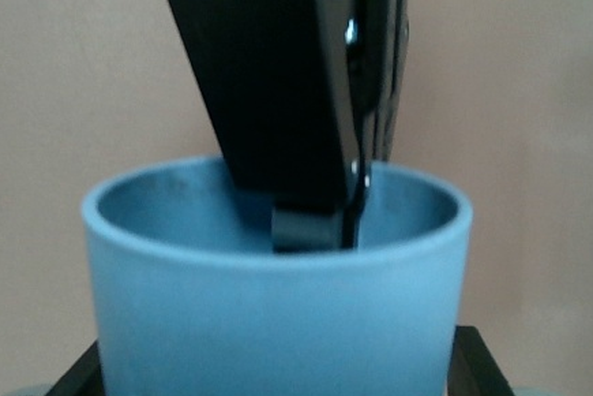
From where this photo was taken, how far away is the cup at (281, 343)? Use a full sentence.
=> From the viewpoint of this photo, the cup at (281, 343) is 8.4 cm away.
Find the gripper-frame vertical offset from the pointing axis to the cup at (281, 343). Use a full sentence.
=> The gripper's vertical error to the cup at (281, 343), expressed in its own frame, is 4.0 cm up.
